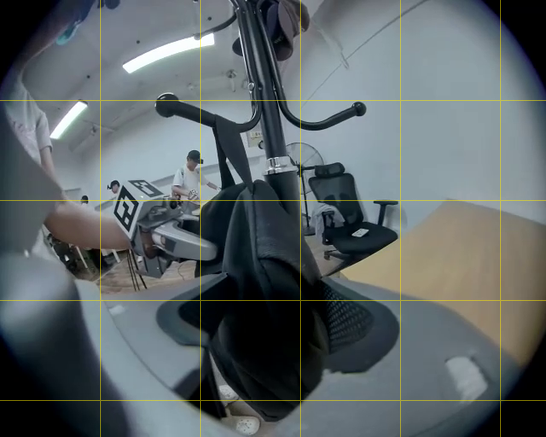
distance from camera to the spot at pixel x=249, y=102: 205 cm
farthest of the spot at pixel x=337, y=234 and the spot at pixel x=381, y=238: the spot at pixel x=337, y=234
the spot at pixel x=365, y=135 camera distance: 92 cm
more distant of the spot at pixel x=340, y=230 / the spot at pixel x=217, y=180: the spot at pixel x=217, y=180
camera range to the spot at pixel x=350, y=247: 77 cm
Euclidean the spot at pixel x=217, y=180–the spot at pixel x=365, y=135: 244 cm
